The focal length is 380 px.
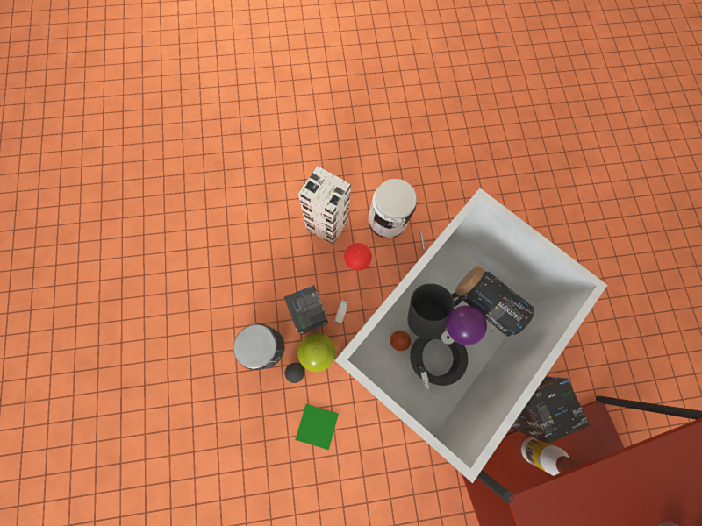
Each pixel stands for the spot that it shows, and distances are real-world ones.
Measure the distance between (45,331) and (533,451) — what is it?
99.4cm

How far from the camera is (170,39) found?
0.96 meters

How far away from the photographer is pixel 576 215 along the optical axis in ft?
2.90

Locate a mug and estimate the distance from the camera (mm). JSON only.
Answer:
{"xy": [431, 309], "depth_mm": 754}

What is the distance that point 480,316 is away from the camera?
61.8cm

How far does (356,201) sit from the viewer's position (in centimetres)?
87.0

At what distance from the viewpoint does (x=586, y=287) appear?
63.5 centimetres

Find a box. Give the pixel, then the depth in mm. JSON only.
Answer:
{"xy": [325, 204], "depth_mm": 655}

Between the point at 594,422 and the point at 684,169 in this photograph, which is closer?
the point at 594,422

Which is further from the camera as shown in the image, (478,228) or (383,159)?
(383,159)

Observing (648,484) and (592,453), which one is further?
(592,453)

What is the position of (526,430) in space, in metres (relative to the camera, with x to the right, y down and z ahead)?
(0.293, 0.281, 0.628)

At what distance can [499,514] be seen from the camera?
0.71 meters

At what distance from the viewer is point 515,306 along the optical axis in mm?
635

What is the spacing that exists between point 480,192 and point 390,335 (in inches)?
13.49

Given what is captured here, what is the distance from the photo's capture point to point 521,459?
0.74 meters

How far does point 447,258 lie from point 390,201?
211mm

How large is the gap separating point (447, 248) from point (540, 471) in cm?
47.9

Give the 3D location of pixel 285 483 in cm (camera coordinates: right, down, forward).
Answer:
(-12.6, 42.4, 72.2)

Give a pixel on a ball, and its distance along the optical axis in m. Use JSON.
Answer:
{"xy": [400, 340], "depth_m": 0.752}
